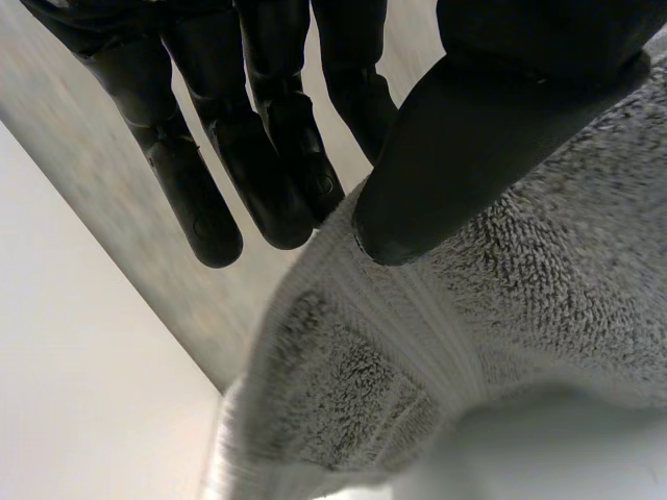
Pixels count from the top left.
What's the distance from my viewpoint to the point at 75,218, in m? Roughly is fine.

0.66

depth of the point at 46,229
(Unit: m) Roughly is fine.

0.59

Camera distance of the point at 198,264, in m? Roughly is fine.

0.71

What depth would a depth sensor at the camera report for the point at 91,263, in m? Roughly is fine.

0.64

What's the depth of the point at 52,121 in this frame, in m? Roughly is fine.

0.63

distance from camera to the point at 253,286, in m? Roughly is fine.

0.73

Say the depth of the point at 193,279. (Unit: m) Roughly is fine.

0.71

